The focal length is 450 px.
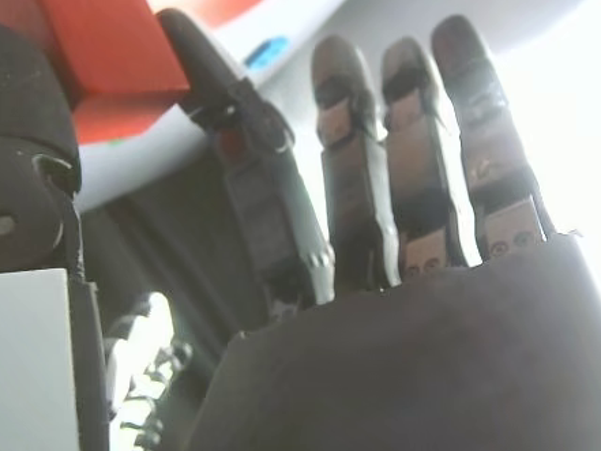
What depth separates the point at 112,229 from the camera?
81.6 centimetres

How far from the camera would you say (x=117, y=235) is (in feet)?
2.680

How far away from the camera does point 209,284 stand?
854 millimetres

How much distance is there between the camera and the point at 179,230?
2.848 feet

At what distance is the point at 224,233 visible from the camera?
35.21 inches

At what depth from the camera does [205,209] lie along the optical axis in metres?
0.897

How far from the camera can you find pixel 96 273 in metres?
0.785

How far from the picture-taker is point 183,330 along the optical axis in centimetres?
81.3
